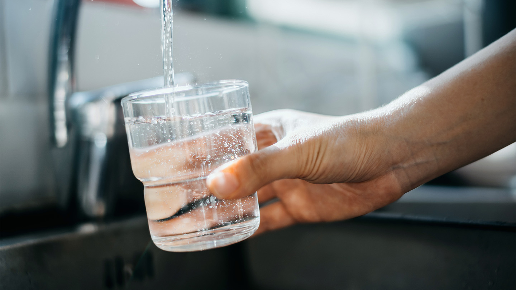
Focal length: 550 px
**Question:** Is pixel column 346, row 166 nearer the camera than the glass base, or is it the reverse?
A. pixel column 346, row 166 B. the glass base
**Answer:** B

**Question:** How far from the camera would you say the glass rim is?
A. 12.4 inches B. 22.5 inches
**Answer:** A

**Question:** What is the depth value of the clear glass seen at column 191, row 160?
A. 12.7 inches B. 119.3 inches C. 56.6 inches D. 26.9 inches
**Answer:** A

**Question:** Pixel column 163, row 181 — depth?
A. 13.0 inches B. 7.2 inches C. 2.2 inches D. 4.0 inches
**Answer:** A

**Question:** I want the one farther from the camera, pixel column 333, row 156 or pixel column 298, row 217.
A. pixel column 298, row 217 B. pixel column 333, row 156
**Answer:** A

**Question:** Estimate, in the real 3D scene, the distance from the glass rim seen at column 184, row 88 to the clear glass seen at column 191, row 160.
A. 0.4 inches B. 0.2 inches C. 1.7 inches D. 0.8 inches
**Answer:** C

